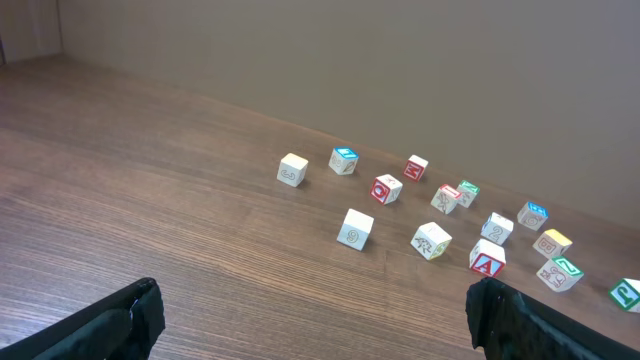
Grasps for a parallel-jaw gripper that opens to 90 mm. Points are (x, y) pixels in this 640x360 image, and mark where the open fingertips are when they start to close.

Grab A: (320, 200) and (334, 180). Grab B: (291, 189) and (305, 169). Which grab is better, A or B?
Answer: B

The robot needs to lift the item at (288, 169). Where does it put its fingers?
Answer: [[272, 164], [313, 186]]

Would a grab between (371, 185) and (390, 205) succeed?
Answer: Yes

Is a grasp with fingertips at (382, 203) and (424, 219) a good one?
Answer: No

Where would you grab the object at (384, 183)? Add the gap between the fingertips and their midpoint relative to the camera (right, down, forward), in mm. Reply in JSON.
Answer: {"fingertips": [[364, 185], [403, 202]], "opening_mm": 60, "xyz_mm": [91, 18, 471]}

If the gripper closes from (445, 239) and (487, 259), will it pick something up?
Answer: No

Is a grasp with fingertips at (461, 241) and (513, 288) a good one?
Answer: Yes

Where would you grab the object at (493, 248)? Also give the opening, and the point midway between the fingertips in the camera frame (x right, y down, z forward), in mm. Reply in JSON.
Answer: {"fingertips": [[461, 252], [505, 274]], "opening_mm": 55, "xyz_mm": [200, 101, 397]}

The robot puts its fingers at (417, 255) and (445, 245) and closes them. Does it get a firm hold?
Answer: Yes

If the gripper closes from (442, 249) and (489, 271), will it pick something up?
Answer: No

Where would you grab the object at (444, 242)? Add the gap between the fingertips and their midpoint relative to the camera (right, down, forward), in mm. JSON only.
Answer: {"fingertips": [[404, 236], [451, 255]], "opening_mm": 59, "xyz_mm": [130, 79, 395]}

